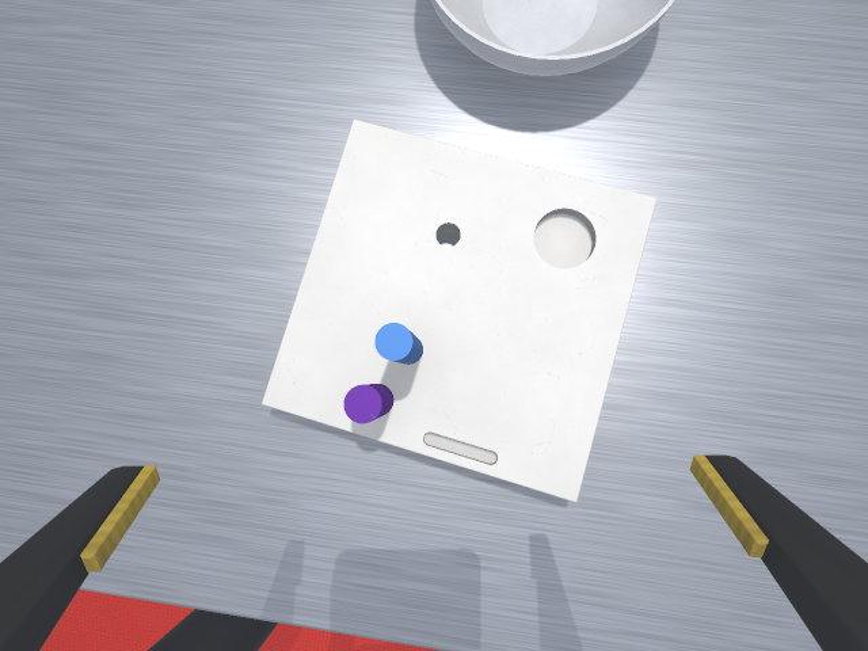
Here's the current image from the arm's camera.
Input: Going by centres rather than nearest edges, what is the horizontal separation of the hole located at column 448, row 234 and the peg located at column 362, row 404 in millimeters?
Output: 100 mm
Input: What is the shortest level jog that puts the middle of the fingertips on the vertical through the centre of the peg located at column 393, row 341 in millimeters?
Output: 40 mm
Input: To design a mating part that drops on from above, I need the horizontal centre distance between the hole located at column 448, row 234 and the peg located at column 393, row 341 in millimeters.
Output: 68 mm
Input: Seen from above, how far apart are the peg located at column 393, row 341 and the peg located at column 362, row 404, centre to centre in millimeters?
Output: 32 mm
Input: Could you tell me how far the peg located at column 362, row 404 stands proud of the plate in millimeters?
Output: 42 mm
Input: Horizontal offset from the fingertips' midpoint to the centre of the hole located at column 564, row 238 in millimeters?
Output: 115 mm
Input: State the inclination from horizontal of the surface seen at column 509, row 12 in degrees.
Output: 0 deg
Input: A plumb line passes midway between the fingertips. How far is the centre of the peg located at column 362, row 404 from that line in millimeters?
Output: 39 mm
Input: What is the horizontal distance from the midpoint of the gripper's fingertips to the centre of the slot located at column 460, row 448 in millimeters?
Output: 21 mm
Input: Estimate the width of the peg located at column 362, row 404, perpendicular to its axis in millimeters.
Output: 18 mm
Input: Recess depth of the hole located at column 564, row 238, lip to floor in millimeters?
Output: 9 mm
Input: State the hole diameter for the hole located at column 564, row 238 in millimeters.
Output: 34 mm
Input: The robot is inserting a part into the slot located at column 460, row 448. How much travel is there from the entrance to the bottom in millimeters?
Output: 5 mm
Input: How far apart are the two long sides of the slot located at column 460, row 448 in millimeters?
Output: 8 mm
